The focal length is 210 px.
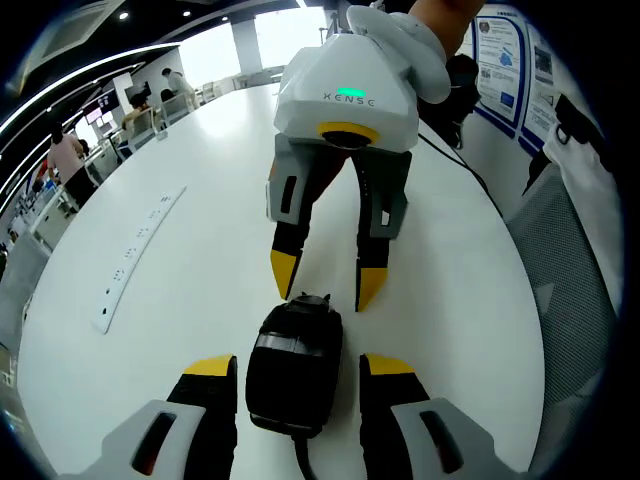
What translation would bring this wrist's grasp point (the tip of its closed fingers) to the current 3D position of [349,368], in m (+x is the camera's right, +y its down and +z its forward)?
(0.031, 0.037, 0.040)

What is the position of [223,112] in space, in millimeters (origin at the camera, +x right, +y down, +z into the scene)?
(-375, -628, 744)

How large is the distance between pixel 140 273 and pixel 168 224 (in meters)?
0.094

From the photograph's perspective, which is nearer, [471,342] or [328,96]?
[328,96]

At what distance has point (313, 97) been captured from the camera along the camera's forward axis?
0.218 feet

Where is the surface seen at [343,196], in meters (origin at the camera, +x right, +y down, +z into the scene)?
(0.050, -0.078, 0.285)

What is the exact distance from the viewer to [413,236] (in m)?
0.233

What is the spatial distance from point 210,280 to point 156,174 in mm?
425

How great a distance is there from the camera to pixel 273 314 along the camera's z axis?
0.352 feet

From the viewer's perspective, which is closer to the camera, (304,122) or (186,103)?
(304,122)

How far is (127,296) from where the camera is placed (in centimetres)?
21.0

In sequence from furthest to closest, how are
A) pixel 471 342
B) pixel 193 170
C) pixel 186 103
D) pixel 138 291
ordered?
pixel 186 103, pixel 193 170, pixel 138 291, pixel 471 342

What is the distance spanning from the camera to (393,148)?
9.3 centimetres

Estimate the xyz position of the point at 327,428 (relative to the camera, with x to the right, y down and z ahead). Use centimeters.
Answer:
(1.6, 13.9, 12.5)

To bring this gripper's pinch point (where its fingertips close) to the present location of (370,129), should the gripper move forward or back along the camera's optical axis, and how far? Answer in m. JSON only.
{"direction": "back", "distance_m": 0.040}

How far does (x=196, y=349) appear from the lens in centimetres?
17.1

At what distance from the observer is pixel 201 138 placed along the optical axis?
535 mm

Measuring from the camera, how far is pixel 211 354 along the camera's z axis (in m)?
0.168

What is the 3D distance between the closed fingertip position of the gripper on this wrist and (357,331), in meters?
0.072

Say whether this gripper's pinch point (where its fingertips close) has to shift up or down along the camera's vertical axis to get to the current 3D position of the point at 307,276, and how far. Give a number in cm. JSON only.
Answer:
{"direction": "up", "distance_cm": 3.5}

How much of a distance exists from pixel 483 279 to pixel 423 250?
89 mm

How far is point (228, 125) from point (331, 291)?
655 millimetres

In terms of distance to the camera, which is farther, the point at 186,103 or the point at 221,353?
the point at 186,103

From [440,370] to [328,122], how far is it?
0.204 meters

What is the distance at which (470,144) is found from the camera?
1.109m

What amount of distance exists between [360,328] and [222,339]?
0.419 feet

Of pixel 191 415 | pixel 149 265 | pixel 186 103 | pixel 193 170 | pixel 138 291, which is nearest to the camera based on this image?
pixel 191 415
